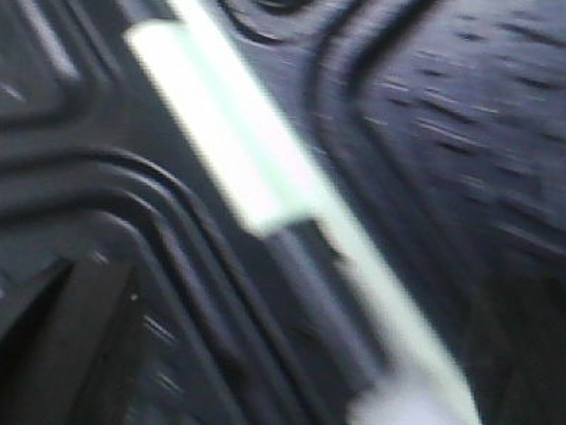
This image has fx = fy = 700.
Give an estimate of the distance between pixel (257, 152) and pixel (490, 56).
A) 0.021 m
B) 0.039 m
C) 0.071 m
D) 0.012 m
C
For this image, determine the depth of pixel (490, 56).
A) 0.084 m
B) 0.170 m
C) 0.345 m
B
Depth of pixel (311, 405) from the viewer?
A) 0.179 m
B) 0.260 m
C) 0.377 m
A
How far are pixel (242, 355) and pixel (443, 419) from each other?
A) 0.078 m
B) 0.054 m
B
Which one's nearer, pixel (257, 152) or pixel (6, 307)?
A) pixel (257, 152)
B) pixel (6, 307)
B
